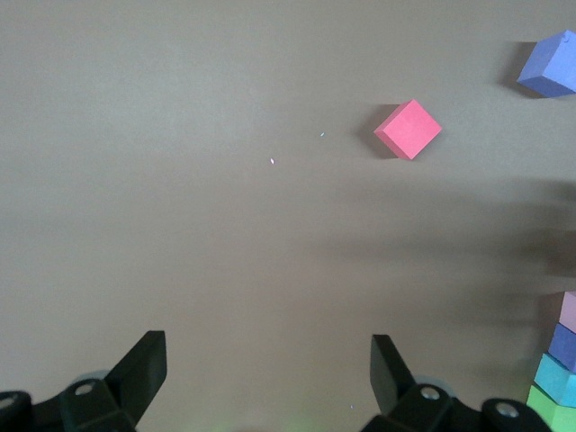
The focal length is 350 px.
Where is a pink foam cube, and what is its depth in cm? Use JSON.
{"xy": [410, 128], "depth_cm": 49.2}
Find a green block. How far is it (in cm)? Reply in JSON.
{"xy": [561, 418], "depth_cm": 58.9}
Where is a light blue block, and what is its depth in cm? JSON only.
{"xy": [554, 378], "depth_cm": 59.6}
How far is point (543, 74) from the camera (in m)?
0.471
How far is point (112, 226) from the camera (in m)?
0.589
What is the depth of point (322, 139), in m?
0.553
